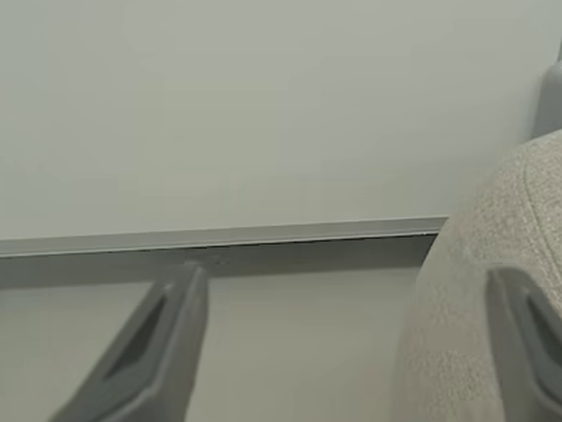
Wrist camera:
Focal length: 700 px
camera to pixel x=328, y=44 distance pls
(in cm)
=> I'd estimate 54.9 cm.
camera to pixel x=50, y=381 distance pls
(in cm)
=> I'd estimate 62.4 cm.
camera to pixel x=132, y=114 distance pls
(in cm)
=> I'd estimate 58.1 cm.
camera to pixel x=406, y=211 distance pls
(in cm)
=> I'd estimate 65.1 cm.
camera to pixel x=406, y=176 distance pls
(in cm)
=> I'd estimate 62.8 cm.
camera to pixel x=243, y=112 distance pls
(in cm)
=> I'd estimate 58.3 cm.
